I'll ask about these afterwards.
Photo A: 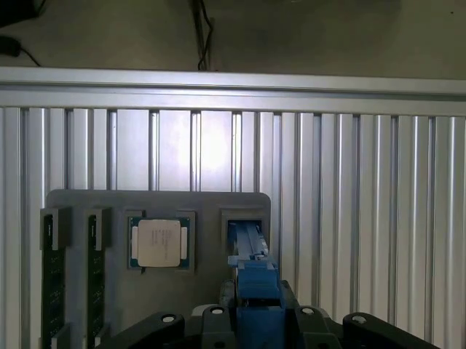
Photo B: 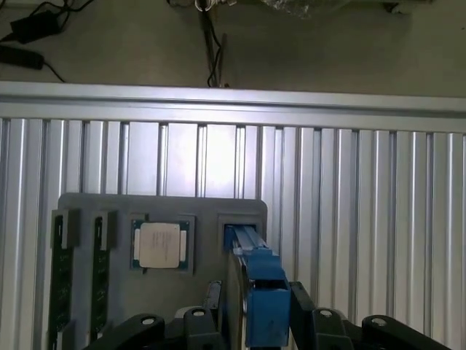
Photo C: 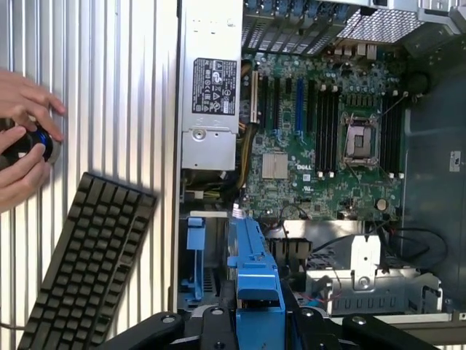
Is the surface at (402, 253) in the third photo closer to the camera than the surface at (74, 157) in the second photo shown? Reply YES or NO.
NO
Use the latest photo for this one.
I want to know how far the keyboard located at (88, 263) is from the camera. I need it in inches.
17.9 inches
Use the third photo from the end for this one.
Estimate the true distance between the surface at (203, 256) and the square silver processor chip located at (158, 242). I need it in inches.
1.7 inches
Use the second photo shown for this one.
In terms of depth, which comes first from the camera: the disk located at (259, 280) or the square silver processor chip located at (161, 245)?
The disk
